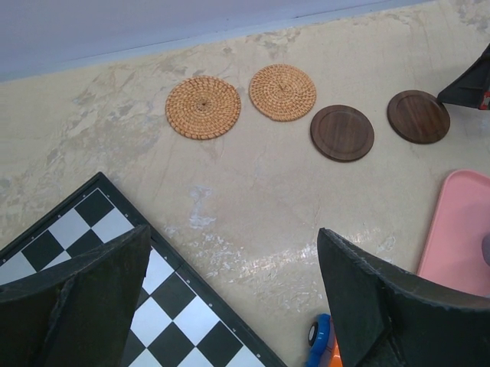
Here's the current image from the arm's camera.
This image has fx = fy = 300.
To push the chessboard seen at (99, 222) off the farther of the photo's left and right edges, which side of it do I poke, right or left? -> Left
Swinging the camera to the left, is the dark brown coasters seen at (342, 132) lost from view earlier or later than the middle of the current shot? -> Earlier
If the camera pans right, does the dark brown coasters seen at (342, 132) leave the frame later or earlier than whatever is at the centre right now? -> Later
